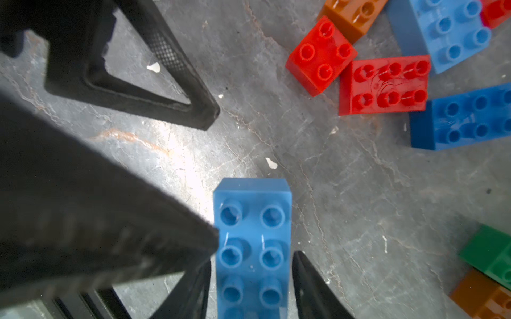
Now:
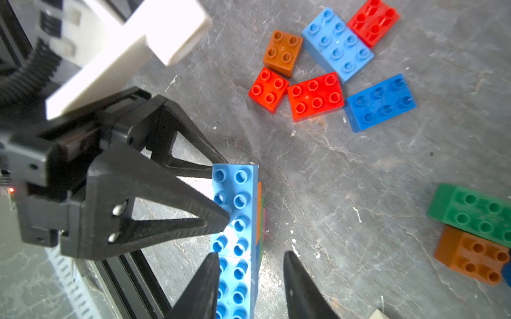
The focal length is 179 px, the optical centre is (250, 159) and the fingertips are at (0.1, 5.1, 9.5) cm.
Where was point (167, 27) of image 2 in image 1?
out of view
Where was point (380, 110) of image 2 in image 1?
[470, 129]
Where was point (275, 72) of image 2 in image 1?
[339, 29]
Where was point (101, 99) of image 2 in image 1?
out of view
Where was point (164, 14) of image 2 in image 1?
out of view
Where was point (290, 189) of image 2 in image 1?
[312, 203]
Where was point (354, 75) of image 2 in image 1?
[450, 67]
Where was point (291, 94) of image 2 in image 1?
[359, 74]
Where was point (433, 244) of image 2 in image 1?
[453, 285]
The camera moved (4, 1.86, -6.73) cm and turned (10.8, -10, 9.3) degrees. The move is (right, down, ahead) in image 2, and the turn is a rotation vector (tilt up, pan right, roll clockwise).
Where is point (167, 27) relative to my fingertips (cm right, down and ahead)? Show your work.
Same point in image 1: out of view, so can't triangulate
Estimated depth ≈ 7.9 cm
Right of the camera ≈ -3.7 cm
Down from the camera ≈ -5.5 cm
Offset = (right, down, depth) - fingertips = (-3.7, -5.5, 7.9) - (0.1, 5.1, 9.5) = (-3.8, -10.6, -1.6) cm
Between the fingers? no
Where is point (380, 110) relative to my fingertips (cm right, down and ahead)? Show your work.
Same point in image 1: (470, 129)
Lens distortion: small
With the camera's turn undone = (470, 129) rotated by (-10.8, 10, -9.3) degrees = (551, 113)
Disparity in x = 551 - 380 = 171 px
Pixels from centre = 551 - 250 = 301 px
Depth = (focal length × move right - pixels from centre × move ahead) / disparity = (179 × 4 - 301 × (-6.73)) / 171 = (716 - (-2025.73)) / 171 = 2741.73 / 171 = 16.0 cm
Right of the camera ≈ 11.6 cm
Down from the camera ≈ -4.1 cm
Offset = (right, down, depth) - fingertips = (11.6, -4.1, 16.0) - (0.1, 5.1, 9.5) = (11.5, -9.2, 6.5) cm
Between the fingers? no
